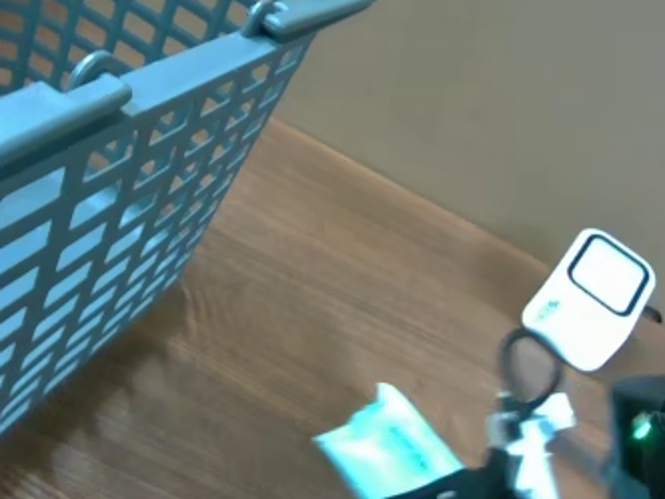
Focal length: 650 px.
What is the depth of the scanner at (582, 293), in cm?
58.9
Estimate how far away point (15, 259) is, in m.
0.208
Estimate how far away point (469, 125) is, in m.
0.714
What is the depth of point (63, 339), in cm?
31.4
